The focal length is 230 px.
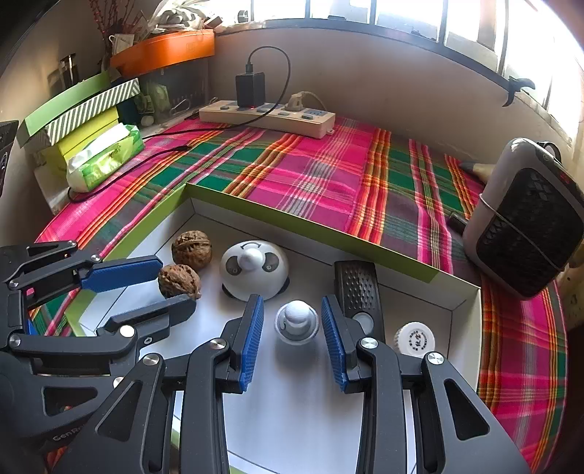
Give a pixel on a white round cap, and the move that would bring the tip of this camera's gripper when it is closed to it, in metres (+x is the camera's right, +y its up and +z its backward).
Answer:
(414,339), offset (0.071, -0.018, 0.022)

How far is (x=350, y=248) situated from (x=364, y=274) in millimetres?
19

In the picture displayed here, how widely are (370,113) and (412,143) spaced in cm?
10.9

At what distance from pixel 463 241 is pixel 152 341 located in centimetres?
25.4

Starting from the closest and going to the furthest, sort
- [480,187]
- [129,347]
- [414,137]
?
[129,347], [480,187], [414,137]

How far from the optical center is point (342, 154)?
0.278 m

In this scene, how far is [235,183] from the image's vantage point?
22.6cm

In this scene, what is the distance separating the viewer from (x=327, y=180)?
23.2 cm

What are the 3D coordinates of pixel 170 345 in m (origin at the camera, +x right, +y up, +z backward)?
(-0.077, -0.065, -0.118)

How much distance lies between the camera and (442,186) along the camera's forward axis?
0.253 meters

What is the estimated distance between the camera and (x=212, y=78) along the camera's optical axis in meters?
0.438

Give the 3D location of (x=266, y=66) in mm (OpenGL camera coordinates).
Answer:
(-55, 402, -386)

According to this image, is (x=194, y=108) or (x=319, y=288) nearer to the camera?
(x=319, y=288)

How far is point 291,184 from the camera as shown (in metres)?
0.225

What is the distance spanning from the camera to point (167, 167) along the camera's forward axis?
0.835ft

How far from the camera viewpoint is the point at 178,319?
0.365 ft

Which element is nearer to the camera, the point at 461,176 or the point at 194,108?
the point at 461,176

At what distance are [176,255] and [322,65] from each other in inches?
17.76
